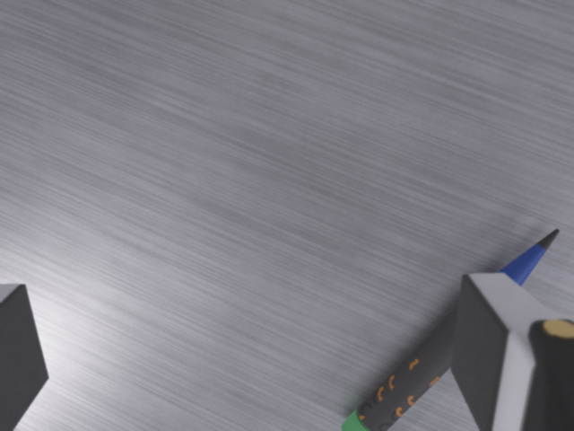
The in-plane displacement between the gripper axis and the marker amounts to 2.2 inches to the right and 1.8 inches down.
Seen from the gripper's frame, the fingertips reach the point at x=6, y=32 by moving 4.1 inches to the left, 2.2 inches up and 4.7 inches forward.
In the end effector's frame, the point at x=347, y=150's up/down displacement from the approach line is 0.7 inches up.
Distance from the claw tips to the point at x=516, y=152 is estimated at 4.4 inches.
